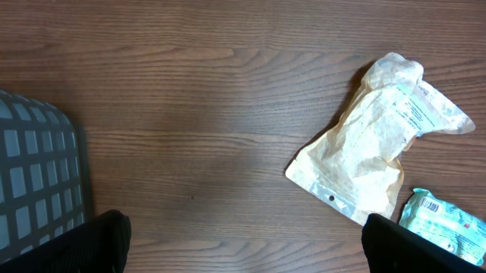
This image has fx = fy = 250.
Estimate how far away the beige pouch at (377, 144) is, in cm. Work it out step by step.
Real size: about 20.9 cm
Edges: (324, 201), (432, 87)
Size in pixels = sqrt((432 - 324)^2 + (201 - 87)^2) = 157 px
Distance = focal length * real size / size in pixels = 250 * 20.9 / 157 = 33.3 cm
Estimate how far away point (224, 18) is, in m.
0.358
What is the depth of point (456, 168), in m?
0.371
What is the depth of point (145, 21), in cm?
35.5
